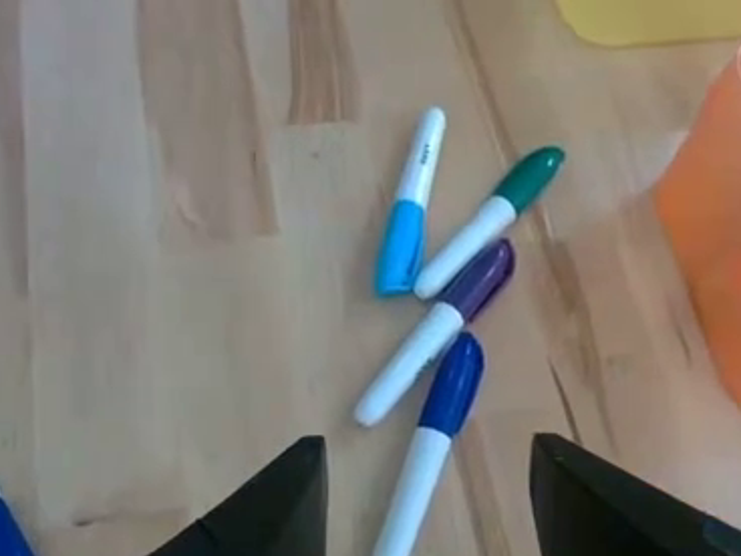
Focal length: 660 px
Suppose the arm on whichever side of the frame is closer handles the green-capped marker seen at (524, 184). Is that the left-side arm?

no

If this picture were rotated 90 degrees counterclockwise, which of the purple-capped marker seen at (484, 279) or the blue-capped marker seen at (452, 395) would be further left?

the purple-capped marker

